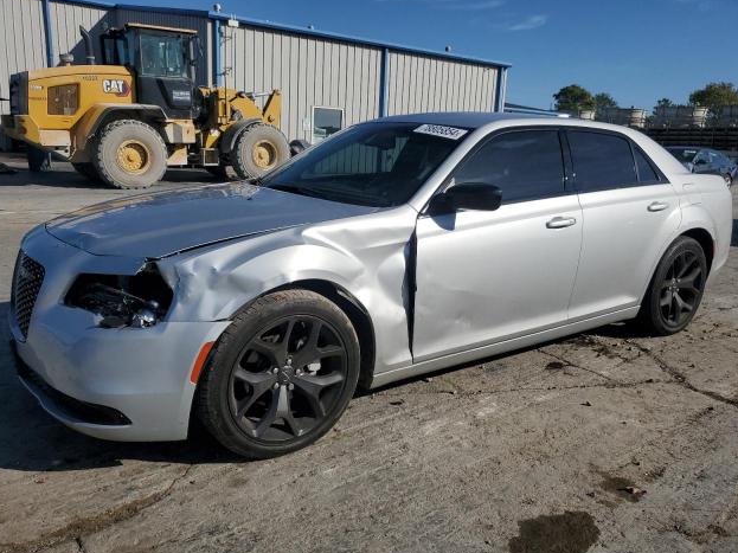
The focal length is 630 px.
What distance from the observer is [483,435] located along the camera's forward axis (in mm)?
3147

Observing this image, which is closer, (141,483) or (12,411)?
(141,483)

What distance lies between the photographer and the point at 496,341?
3.58 m

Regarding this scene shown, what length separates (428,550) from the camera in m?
2.29

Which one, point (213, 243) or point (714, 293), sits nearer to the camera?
point (213, 243)

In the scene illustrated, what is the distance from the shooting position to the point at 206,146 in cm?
1484

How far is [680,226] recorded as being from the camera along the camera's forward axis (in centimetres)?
442

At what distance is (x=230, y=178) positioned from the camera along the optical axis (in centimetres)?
1722

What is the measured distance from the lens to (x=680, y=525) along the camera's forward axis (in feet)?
8.16

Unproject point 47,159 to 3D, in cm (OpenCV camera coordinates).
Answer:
(-860, -314, 1700)

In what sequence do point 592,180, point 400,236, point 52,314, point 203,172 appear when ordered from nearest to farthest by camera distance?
point 52,314 → point 400,236 → point 592,180 → point 203,172

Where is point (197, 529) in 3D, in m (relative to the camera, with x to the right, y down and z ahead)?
(-0.64, 0.94, 2.36)

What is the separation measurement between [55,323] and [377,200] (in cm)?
162

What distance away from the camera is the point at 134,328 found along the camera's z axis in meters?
2.45

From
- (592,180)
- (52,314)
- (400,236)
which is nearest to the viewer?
(52,314)

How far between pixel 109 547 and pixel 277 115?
15346 mm

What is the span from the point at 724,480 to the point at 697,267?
2276 millimetres

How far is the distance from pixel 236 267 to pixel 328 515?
1.05 meters

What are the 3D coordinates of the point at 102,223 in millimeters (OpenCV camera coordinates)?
(-1275, -255, 3034)

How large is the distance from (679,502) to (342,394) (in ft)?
4.93

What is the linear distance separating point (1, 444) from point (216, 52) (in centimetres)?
1806

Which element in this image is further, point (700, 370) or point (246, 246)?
point (700, 370)

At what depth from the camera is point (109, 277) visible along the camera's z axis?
8.65 feet
